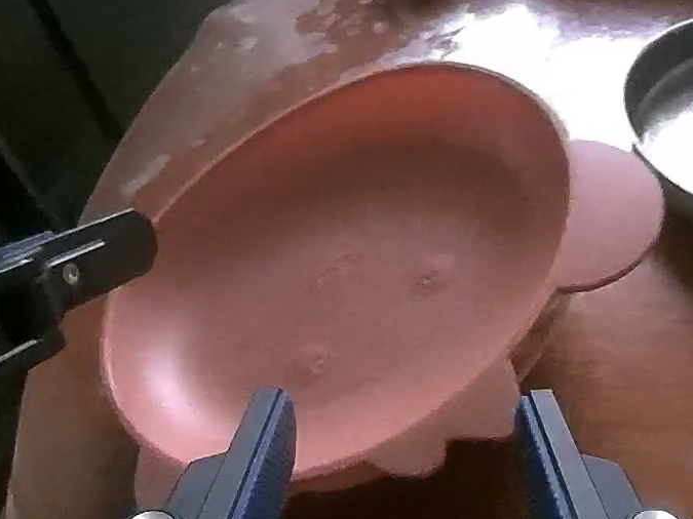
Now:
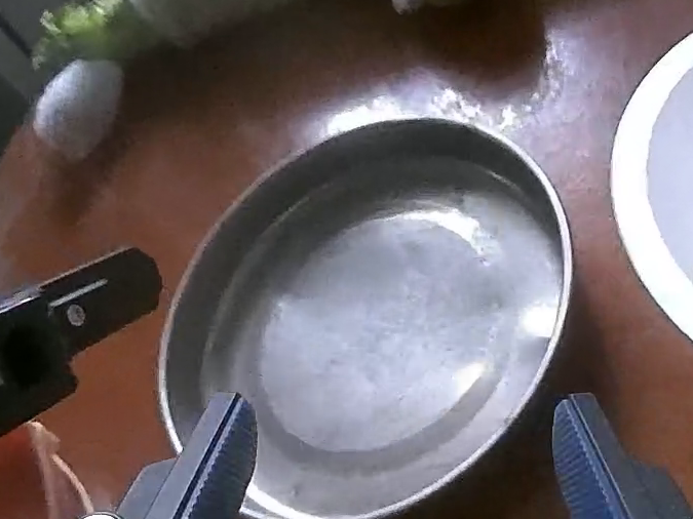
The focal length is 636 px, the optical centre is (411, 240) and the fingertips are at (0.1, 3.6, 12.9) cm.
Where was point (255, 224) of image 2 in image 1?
[682, 50]
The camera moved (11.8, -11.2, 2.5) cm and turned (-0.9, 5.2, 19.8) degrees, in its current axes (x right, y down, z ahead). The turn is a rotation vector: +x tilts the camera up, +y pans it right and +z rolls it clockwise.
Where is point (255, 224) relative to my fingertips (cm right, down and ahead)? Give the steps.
Same point in image 1: (682, 50)
Lens distortion: too large to triangulate
Depth ≈ 23.2 cm
Right of the camera = (x - centre x) × depth / focal length = (255 - 411) × 23.2 / 636 = -5.7 cm
Down from the camera = (y - centre y) × depth / focal length = (224 - 240) × 23.2 / 636 = -0.6 cm
Offset = (right, down, depth) - fingertips = (-5.7, -0.6, 23.2) - (0.1, 3.6, 12.9) = (-5.8, -4.2, 10.3) cm
Between the fingers? no
